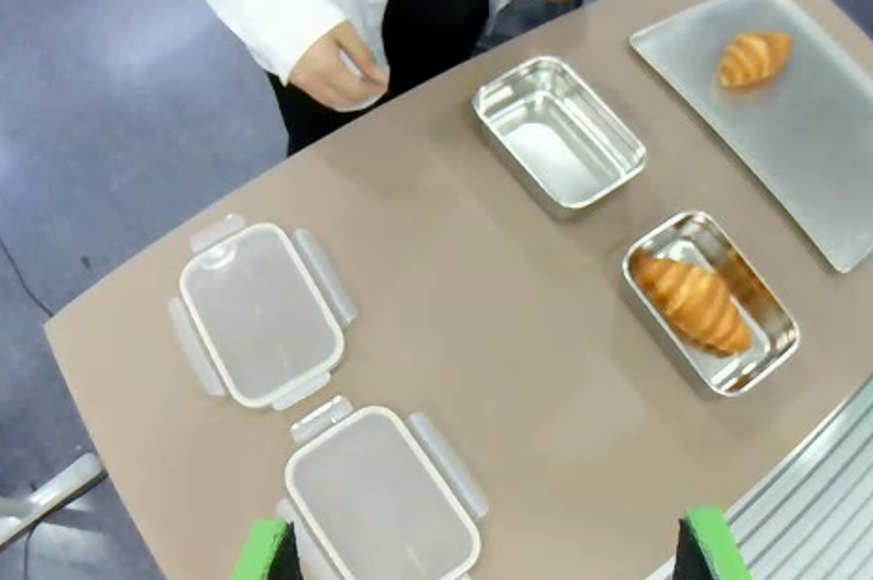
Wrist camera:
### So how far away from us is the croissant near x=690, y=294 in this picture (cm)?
Approx. 67.5 cm.

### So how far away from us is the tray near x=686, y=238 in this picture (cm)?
Approx. 72.3 cm.

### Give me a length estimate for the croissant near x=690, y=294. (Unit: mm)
Approx. 134 mm.

